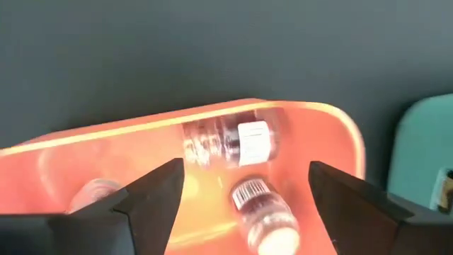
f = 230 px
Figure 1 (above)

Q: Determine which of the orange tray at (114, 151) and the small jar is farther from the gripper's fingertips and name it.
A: orange tray
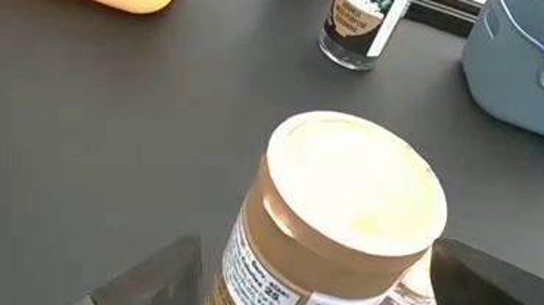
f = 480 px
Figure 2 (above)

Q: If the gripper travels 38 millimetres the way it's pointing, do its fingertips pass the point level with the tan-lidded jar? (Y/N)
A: Y
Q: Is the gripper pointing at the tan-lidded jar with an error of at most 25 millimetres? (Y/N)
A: Y
